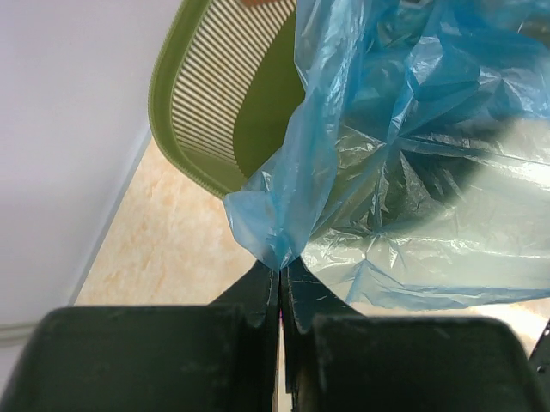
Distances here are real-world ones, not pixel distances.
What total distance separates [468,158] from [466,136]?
1.5 cm

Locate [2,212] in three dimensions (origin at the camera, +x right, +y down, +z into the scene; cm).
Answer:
(-47.1, 1.0, 56.4)

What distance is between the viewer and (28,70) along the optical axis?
1.685 ft

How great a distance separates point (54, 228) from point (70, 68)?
30.3cm

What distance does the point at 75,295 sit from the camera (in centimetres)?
71.7

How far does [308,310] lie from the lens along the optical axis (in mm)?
75

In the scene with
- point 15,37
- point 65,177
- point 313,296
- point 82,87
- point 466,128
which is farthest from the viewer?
point 65,177

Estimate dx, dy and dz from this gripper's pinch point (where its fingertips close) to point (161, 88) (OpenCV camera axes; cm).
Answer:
(-9.6, -11.4, 12.1)

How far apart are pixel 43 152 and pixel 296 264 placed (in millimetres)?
633

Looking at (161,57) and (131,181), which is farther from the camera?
(131,181)

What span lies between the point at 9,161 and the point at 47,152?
0.058 metres

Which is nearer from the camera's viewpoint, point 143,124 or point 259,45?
point 259,45

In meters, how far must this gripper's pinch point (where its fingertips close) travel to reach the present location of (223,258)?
0.429

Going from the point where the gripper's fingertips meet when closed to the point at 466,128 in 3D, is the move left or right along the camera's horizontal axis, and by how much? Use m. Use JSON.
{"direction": "right", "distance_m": 0.124}

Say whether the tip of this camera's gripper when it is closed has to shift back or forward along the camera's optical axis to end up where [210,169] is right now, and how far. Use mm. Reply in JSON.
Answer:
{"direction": "forward", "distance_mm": 119}

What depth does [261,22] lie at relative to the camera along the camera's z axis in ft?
1.067

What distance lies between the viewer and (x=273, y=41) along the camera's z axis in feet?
1.140

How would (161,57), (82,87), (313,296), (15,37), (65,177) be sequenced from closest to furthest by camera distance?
(313,296)
(161,57)
(15,37)
(82,87)
(65,177)

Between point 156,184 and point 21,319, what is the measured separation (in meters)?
0.388

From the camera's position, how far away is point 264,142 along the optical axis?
0.389 m

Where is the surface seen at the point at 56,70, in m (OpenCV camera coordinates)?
(-0.365, -0.222, 0.542)

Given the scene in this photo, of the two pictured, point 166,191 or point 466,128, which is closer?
point 466,128

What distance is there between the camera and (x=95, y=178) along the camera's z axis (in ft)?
2.206

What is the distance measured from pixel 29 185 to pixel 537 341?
0.775 m

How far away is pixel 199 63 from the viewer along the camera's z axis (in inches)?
11.54

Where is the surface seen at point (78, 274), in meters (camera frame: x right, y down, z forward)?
(-0.434, 0.147, 0.719)

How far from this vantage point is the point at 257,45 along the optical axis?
335mm
